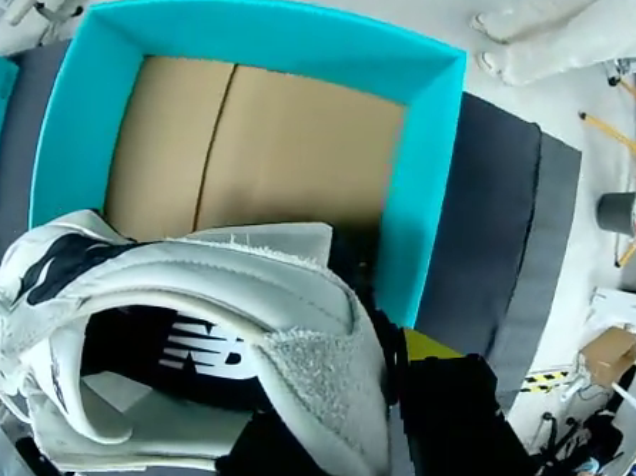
(1) The spot at pixel (528,348) or the spot at pixel (144,116), farther from camera?
Solution: spot at pixel (528,348)
(2) Could you figure out which of the spot at pixel (442,217) and the spot at pixel (576,32) is farther away?
Solution: spot at pixel (576,32)
(3) Tell me how far it is between the spot at pixel (335,290) and the spot at pixel (528,348). [cm] Digits only.
Solution: 46
(4) what depth is the spot at pixel (335,290) at
[cm] Digits only.
Solution: 9
(5) Along the viewing direction, how far away is the spot at pixel (335,197)? [cm] Digits only.
Solution: 33
(6) Where along the depth axis is the spot at pixel (397,193), counting from the camera? [cm] Digits only.
Solution: 29
(7) If you stretched a string from the spot at pixel (576,32) straight to the spot at pixel (144,116), how long would it be? [cm] Digits only.
Solution: 121
(8) Checking: how far is the spot at pixel (397,193) from the spot at pixel (335,197)? [cm] Digits only.
Solution: 7
